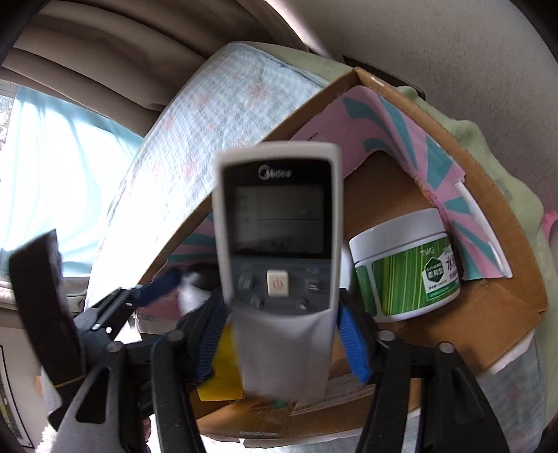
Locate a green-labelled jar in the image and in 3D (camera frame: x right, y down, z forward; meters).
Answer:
[406,268], at (0.068, 0.022, 0.100)

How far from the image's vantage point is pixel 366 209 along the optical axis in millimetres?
178

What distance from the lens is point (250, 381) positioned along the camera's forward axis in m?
0.107

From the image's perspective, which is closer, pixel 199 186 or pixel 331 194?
pixel 331 194

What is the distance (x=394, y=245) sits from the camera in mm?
107

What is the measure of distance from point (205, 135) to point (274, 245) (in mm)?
317

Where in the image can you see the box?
[492, 307]

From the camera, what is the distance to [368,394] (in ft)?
0.292

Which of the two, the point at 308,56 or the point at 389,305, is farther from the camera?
the point at 308,56

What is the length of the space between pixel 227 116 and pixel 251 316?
31.8 centimetres

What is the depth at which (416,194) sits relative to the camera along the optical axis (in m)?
0.153

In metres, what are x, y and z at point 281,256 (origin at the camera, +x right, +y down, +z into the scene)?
(0.001, 0.013, 0.094)

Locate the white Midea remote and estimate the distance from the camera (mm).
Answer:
(279, 251), 93 mm

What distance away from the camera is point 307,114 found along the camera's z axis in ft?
0.387

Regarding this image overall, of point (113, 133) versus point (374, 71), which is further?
point (113, 133)

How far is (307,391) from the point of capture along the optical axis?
0.348 feet

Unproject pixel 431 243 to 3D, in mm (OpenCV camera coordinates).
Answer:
(82, 8, 97)

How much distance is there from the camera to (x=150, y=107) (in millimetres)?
516

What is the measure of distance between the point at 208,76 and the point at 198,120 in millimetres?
139

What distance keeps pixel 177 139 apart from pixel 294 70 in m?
0.274
